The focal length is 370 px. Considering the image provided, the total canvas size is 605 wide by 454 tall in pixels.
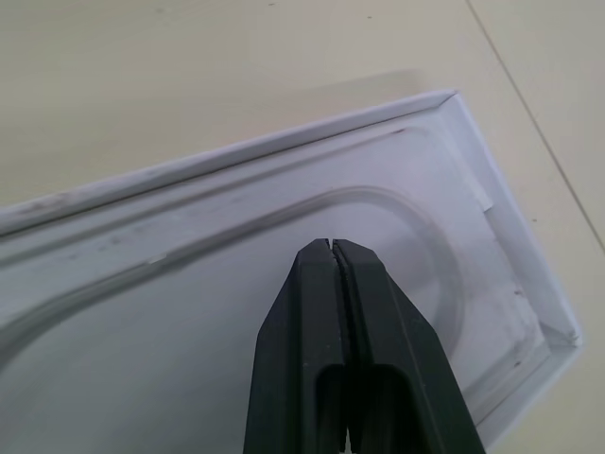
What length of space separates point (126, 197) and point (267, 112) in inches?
1.94

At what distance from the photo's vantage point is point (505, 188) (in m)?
0.140

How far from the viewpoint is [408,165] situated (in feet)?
0.403

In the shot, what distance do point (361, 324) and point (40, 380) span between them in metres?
0.064

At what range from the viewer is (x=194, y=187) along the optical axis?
0.301ft

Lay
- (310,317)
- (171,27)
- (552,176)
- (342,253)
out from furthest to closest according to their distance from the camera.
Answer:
(552,176)
(171,27)
(342,253)
(310,317)

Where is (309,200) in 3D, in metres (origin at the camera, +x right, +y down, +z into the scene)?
(0.003, -0.007, 0.104)

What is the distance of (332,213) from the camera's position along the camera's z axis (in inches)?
4.20

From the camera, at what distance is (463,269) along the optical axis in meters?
0.121

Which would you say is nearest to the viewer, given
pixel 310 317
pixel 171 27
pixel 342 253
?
pixel 310 317

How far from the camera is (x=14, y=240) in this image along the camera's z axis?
76 millimetres

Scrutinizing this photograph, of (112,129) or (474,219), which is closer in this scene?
(112,129)

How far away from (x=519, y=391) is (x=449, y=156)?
81mm

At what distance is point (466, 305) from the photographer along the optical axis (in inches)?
4.63

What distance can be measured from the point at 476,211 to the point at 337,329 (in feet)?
0.302

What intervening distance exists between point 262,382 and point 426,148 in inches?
3.96

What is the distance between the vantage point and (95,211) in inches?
3.22

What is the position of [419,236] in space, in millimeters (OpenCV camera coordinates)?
(39, 3, 118)

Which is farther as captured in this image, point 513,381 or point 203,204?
point 513,381

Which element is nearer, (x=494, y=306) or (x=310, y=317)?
(x=310, y=317)

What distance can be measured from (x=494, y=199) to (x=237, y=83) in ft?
0.327

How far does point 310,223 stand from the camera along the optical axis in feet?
0.337

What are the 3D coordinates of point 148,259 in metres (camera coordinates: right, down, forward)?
(-0.033, 0.007, 0.083)
